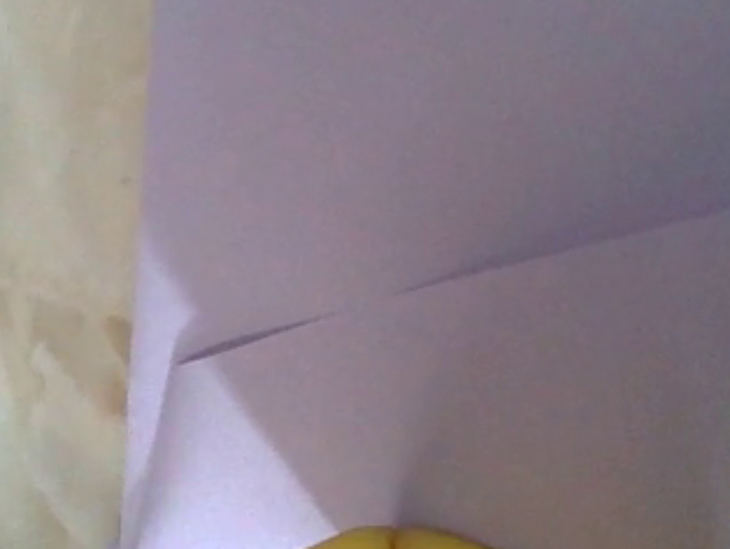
Question: As seen in the photo, which lies farther from the camera: the surface at (326, 303) or the surface at (593, 136)?
A: the surface at (326, 303)
B: the surface at (593, 136)
Answer: A

Question: As seen in the photo, which lies farther from the camera: the surface at (317, 52) or the surface at (84, 308)?
A: the surface at (84, 308)
B: the surface at (317, 52)
Answer: A

Question: As seen in the photo, which lies farther from the camera: the folded layers at pixel (575, 198) or the surface at (22, 312)?
A: the folded layers at pixel (575, 198)
B: the surface at (22, 312)
Answer: B

Question: As seen in the photo, which lies farther from the camera: the surface at (345, 394) or the surface at (12, 338)?
A: the surface at (345, 394)
B: the surface at (12, 338)
Answer: B

Question: If I drew a straight line from the surface at (317, 52) to the folded layers at pixel (575, 198), how long would it be?
A: 3 centimeters
B: 4 centimeters
Answer: A

Question: Say how far the surface at (593, 136) is from the surface at (22, 312).
A: 10 centimeters
B: 3 centimeters
C: 5 centimeters
D: 19 centimeters
Answer: A

